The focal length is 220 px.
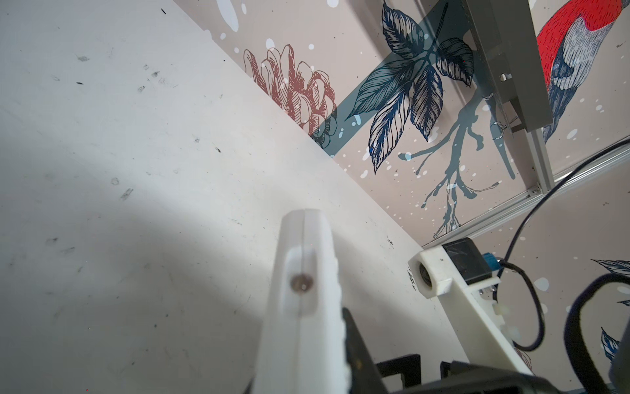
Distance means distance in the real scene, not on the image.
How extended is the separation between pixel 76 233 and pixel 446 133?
0.712 m

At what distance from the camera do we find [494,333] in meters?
0.140

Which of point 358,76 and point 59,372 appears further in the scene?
point 358,76

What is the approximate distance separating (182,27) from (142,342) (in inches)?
15.70

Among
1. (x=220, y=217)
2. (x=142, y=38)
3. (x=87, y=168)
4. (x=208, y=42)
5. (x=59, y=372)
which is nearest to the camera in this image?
(x=59, y=372)

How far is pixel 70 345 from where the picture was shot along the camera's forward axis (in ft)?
0.326

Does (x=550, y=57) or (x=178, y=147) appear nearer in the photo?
(x=178, y=147)

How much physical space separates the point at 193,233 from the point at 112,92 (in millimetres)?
133

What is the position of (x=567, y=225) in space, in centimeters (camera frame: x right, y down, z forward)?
(72.9, 9.0, 63.5)

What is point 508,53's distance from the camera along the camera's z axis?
0.339 meters

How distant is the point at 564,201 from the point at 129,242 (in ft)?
3.350

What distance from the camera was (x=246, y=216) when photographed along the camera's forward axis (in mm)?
226

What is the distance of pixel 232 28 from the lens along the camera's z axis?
1.396ft

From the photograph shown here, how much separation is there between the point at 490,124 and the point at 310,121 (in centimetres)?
48.7

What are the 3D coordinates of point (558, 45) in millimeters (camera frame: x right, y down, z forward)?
(547, -305, 492)

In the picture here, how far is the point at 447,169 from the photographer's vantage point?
0.675 m

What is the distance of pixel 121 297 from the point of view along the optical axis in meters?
0.121

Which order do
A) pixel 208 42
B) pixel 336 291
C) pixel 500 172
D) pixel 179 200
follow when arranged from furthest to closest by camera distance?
pixel 500 172 > pixel 208 42 > pixel 179 200 > pixel 336 291

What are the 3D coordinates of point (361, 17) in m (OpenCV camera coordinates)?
(0.094, -0.323, 0.437)

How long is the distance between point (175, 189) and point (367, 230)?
1.254 ft

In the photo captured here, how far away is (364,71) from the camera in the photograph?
1.629 ft

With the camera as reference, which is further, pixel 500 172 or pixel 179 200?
pixel 500 172

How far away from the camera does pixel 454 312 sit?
0.541 ft
